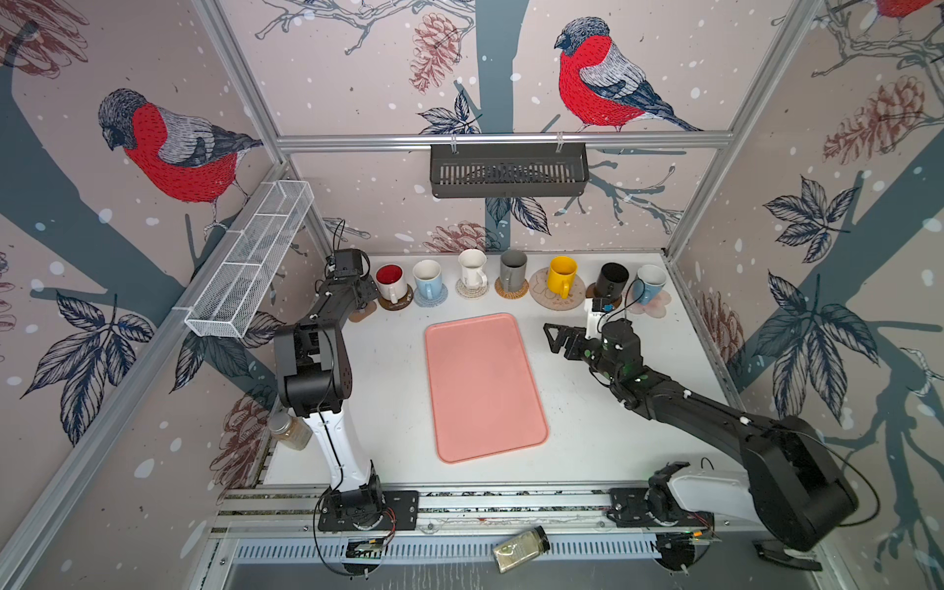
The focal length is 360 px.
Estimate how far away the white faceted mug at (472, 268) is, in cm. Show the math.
True size ≈ 12.2 cm
Edges: (472, 248), (472, 288)
Size in pixels = 288 - 248 = 40 px
Distance from the camera = focal length × true size / size in pixels = 360 × 12.2 / 40 = 109.8 cm
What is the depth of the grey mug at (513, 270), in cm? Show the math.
True size ≈ 13.0 cm
Edges: (513, 249), (513, 292)
Size in pixels = 292 - 249 = 43 px
Distance from the camera = focal length × true size / size in pixels = 360 × 13.0 / 43 = 108.8 cm
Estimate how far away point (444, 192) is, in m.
0.944
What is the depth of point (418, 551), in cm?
70.5
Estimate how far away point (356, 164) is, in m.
1.025
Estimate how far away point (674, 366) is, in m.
0.960
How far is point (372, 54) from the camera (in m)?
0.817
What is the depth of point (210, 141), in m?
0.752
